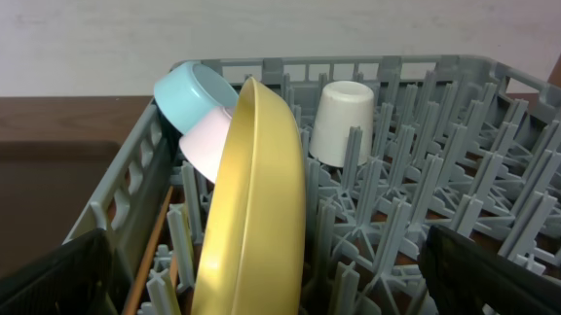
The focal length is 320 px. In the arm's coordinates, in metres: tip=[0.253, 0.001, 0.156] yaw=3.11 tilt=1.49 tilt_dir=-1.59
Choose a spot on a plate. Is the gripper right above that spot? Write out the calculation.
Plate: pixel (255, 208)
Where the gripper would land: (260, 255)
Offset right in the picture ≈ -0.001 m
Offset up in the picture ≈ -0.001 m
Picture right, in the arm's axes = (cos(yaw), sin(yaw)) = (cos(3.11), sin(3.11)) = (-1.000, 0.032)
Picture up, in the arm's axes = (-sin(yaw), cos(yaw)) = (-0.032, -1.000)
Move = offset right × picture right + offset up × picture up = -0.001 × (-1.000, 0.032) + (-0.001) × (-0.032, -1.000) = (0.001, 0.001) m
Target = tip + move = (0.253, 0.001) + (0.001, 0.001) = (0.254, 0.002) m
Length of the move = √(0.001² + 0.001²) = 0.001 m
Lined up (within 0.02 m)? 0.001 < 0.02, so yes
